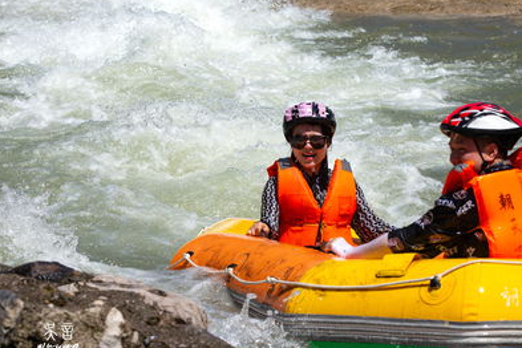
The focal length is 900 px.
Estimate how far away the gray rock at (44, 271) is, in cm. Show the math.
Edge pixels: (14, 266), (75, 276)
Real size ≈ 27.7 cm
Size in the image = √((75 - 14)² + (276 - 266)²) = 62 px
Distance = focal length · real size / size in the image = 900 · 27.7 / 62 = 402.1 cm
